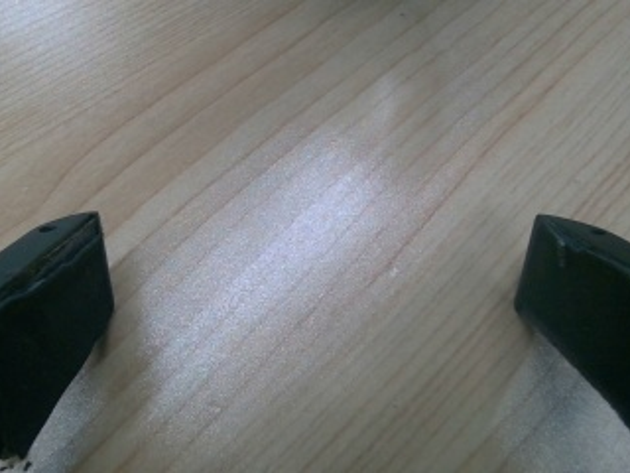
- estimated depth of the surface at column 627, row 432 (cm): 9.4
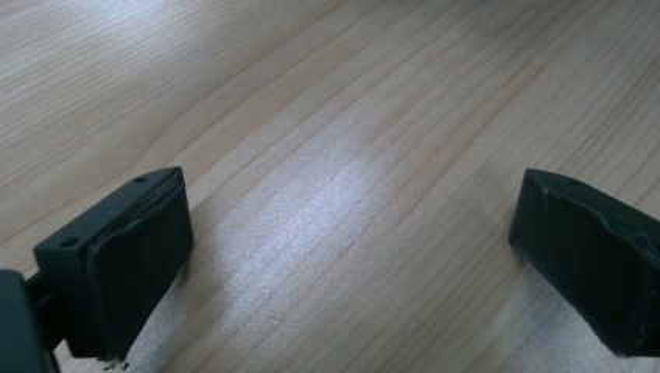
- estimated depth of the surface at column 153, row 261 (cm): 7.1
